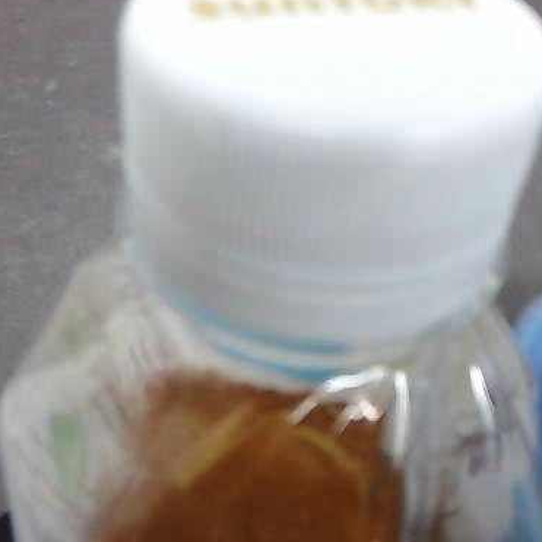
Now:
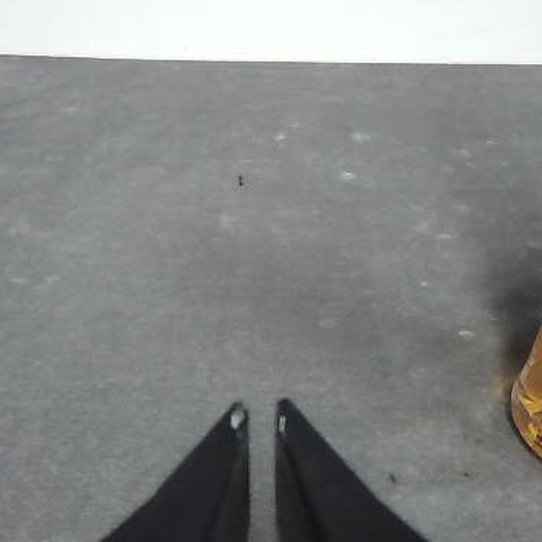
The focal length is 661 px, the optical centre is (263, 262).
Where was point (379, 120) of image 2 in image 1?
hidden
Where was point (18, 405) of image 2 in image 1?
out of view
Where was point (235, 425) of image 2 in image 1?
on the gripper
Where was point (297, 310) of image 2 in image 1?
hidden
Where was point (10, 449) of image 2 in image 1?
out of view
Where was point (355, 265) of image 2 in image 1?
hidden
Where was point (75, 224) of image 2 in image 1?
out of view
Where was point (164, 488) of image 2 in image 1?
on the gripper
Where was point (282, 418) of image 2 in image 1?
on the gripper
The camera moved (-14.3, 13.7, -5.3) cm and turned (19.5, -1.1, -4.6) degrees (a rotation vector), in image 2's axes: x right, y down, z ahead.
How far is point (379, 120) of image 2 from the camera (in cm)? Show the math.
In image 1: hidden, so can't triangulate
Estimated depth: about 57.0 cm
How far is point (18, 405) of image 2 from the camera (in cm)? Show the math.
In image 1: out of view, so can't triangulate
Estimated depth: about 28.8 cm
